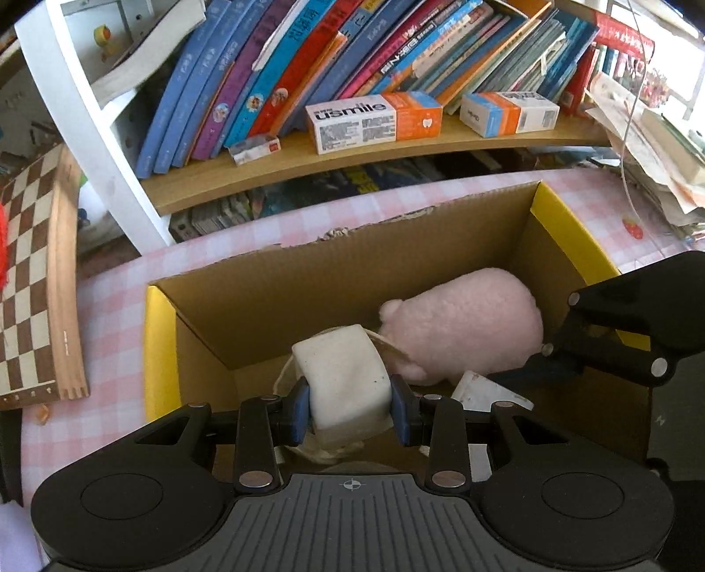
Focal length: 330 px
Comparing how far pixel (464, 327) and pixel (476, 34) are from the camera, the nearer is pixel (464, 327).
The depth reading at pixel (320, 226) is 31.9 centimeters.
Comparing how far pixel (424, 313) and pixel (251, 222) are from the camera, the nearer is pixel (424, 313).
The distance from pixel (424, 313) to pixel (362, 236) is 5.9 centimeters.
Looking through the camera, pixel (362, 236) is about 16.6 centimeters away.
